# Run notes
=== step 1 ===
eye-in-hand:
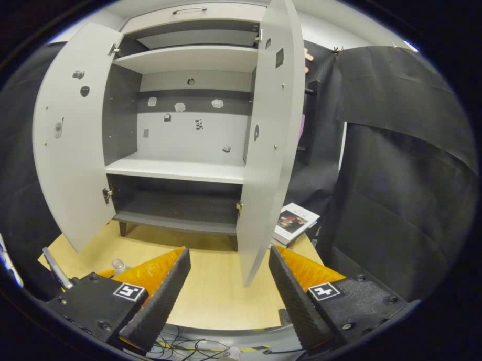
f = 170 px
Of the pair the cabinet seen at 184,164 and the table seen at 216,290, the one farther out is the cabinet.
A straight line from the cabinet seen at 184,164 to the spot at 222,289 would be 46.4 cm long.
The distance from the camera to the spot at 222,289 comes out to 40.3 cm.
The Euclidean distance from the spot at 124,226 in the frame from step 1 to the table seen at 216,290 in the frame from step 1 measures 47.2 cm.
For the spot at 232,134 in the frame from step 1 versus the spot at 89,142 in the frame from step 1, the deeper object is the spot at 232,134 in the frame from step 1.
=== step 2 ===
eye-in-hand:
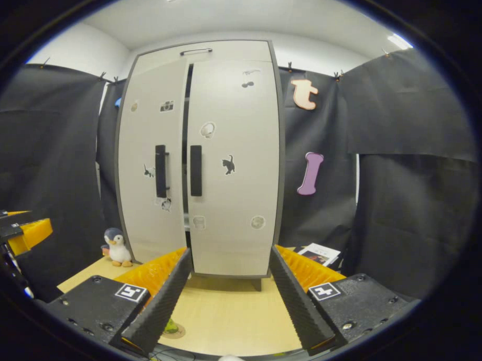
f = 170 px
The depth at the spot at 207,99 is 37.8 cm.
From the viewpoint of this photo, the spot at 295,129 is 90.9 cm away.
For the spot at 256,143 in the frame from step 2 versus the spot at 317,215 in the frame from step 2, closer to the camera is the spot at 256,143 in the frame from step 2.
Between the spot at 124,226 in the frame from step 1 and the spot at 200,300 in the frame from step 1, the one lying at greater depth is the spot at 124,226 in the frame from step 1.
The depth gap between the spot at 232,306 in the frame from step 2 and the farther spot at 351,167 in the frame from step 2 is 49.4 cm.
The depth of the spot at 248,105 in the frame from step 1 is 56.9 cm.
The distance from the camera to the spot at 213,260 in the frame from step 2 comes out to 43.1 cm.
